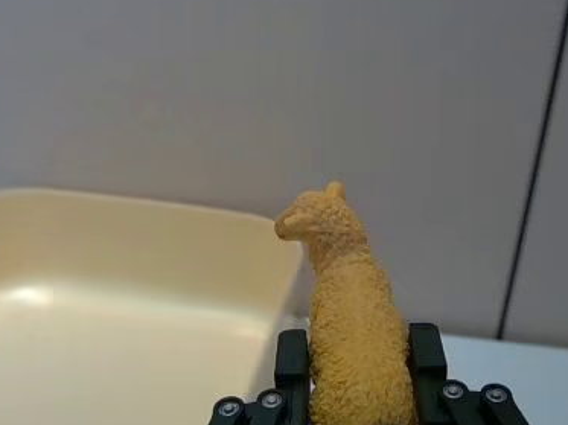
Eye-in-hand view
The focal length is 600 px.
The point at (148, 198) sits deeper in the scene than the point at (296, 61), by 3 inches.
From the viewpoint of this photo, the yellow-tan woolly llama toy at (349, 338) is 6 inches away.
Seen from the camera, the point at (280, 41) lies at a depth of 14 inches.
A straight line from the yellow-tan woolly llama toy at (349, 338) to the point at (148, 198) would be 12 inches long.
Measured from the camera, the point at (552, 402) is 14 inches away.
